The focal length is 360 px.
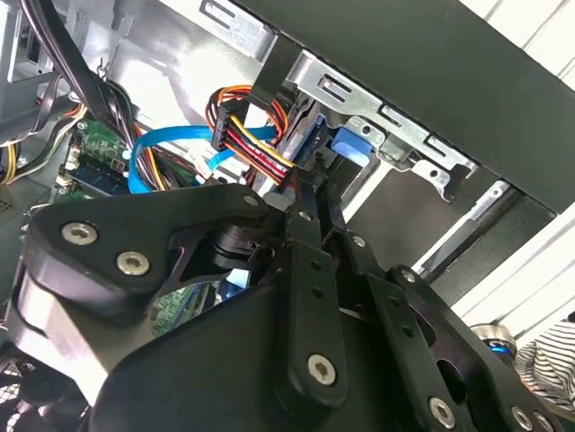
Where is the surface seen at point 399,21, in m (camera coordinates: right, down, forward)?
(0.036, -0.061, 0.112)

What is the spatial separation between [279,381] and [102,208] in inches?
2.06

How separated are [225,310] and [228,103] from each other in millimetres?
99

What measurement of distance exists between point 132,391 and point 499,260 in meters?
0.15

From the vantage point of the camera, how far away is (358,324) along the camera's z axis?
3.50 inches

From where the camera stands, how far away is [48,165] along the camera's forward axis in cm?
32.8

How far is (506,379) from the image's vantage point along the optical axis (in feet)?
0.28

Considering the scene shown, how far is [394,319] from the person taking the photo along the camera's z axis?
86 millimetres

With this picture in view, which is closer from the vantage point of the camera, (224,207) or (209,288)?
(224,207)

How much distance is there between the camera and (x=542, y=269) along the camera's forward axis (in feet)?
1.21

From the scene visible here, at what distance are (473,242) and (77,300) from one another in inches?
5.76

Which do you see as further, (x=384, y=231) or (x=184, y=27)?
(x=184, y=27)

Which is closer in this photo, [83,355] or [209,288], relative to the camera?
[83,355]

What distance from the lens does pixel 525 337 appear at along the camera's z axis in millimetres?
417

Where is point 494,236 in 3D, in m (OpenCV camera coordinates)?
(0.088, 0.009, 0.149)

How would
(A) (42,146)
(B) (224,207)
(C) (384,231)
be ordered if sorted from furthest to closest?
1. (A) (42,146)
2. (C) (384,231)
3. (B) (224,207)

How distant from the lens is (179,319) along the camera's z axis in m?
0.41

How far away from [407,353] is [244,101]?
11.6 centimetres

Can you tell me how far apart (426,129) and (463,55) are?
0.03 metres

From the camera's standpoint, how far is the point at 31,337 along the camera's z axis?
7.4 cm

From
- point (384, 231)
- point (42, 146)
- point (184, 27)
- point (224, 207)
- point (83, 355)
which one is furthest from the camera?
point (42, 146)

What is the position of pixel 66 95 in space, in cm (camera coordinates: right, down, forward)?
(-16.0, -8.6, 25.6)

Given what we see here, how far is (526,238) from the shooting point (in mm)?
148
